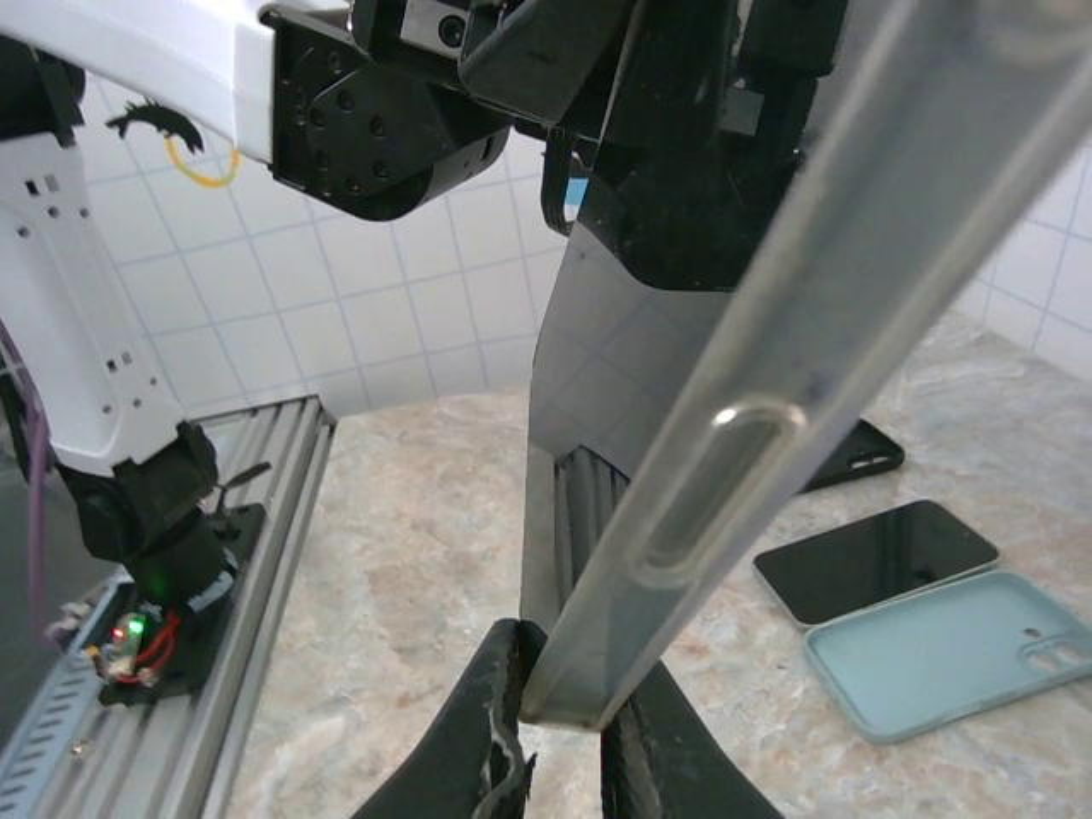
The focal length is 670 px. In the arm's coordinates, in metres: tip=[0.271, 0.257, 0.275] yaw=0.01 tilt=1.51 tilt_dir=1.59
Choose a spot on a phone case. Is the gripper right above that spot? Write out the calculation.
Phone case: pixel (734, 444)
Going straight down, the gripper lands: below the picture
Error right in the picture ≈ 0.019 m
Error up in the picture ≈ -0.023 m, after correcting for the viewing angle (in raw pixels, the point is above the landing spot)
Picture right, in the arm's axes = (cos(yaw), sin(yaw)) = (cos(0.01), sin(0.01)) = (1.000, 0.010)
Picture up, in the arm's axes = (-sin(yaw), cos(yaw)) = (-0.010, 1.000)
Move = error right × picture right + error up × picture up = 0.019 × (1.000, 0.010) + (-0.023) × (-0.010, 1.000) = (0.019, -0.023) m
Target = tip + move = (0.271, 0.257) + (0.019, -0.023) = (0.290, 0.234) m
Length of the move = √(0.019² + (-0.023)²) = 0.030 m
Lined up (within 0.02 m)? 0.030 ≥ 0.02, so no
